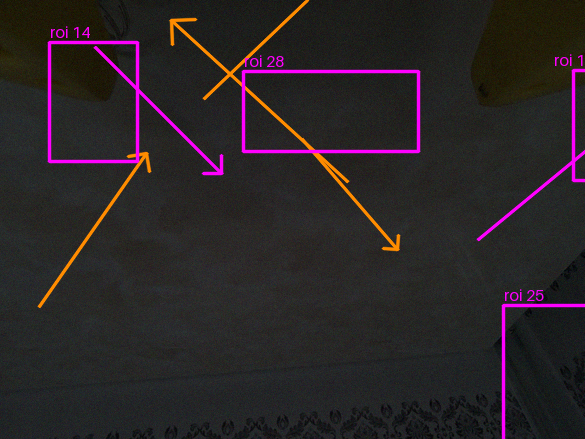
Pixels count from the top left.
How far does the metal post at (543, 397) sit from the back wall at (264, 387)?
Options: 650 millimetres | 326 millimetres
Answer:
326 millimetres
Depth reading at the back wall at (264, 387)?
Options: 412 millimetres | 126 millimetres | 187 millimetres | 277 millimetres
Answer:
412 millimetres
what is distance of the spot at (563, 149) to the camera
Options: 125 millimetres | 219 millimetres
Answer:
219 millimetres
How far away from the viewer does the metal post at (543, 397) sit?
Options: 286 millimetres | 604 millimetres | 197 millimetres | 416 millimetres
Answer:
416 millimetres
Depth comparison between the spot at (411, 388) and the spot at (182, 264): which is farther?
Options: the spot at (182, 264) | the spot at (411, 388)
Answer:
the spot at (411, 388)
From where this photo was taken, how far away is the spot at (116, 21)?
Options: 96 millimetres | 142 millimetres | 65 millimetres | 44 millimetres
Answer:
142 millimetres
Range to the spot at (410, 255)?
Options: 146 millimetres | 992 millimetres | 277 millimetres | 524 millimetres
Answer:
277 millimetres
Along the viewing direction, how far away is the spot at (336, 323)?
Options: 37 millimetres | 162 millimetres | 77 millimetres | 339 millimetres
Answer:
339 millimetres
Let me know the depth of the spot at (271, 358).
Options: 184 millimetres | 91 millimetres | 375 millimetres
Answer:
375 millimetres
